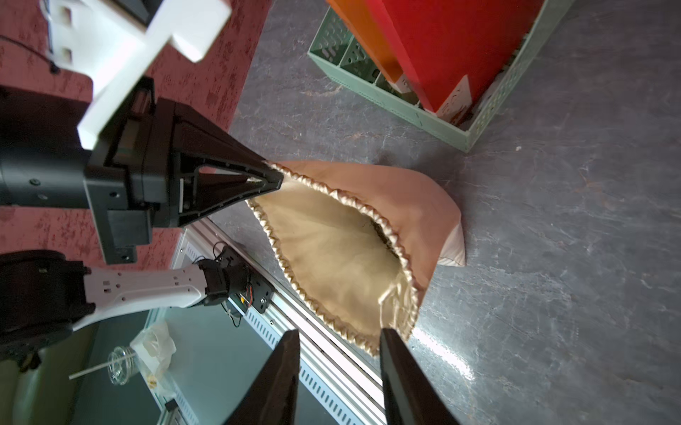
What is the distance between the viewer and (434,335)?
1.316 feet

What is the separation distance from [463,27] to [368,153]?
24.5cm

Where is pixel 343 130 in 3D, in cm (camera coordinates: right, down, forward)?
(1.5, -15.3, 50.6)

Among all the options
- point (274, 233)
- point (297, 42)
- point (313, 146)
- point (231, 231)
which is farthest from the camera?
point (231, 231)

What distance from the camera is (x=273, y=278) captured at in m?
0.575

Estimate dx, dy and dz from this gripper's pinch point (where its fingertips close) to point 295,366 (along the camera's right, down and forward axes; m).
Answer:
(-0.016, 0.006, -0.005)

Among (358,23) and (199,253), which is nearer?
(358,23)

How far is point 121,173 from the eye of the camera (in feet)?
0.353

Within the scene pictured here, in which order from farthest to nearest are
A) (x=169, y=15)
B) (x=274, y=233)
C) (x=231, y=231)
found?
(x=231, y=231), (x=274, y=233), (x=169, y=15)

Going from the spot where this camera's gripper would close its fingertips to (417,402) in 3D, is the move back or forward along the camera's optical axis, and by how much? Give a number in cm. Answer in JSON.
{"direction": "back", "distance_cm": 3.3}

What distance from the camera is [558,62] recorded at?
0.343 metres

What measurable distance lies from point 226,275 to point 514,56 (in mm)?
669

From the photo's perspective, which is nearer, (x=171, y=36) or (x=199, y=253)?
(x=171, y=36)

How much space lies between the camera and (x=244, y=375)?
0.599 m

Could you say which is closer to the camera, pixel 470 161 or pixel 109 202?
pixel 109 202

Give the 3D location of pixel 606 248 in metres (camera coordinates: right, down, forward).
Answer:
(0.352, 0.050, 0.310)

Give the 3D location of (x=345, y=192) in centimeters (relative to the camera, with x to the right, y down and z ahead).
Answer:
(0.7, -1.0, 15.9)

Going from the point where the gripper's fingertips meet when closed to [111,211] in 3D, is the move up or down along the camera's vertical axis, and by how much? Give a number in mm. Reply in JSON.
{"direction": "up", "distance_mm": 49}

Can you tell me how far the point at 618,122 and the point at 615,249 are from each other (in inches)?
6.05

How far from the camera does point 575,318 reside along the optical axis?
321 millimetres

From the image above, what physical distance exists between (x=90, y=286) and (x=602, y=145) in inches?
27.18

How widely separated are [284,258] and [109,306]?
30.2 cm

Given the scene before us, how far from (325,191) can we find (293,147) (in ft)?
1.428

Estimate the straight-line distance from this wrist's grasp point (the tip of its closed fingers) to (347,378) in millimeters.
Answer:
455

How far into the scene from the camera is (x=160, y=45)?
0.101 metres

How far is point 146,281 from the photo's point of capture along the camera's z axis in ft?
1.244

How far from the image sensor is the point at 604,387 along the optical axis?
0.305 meters
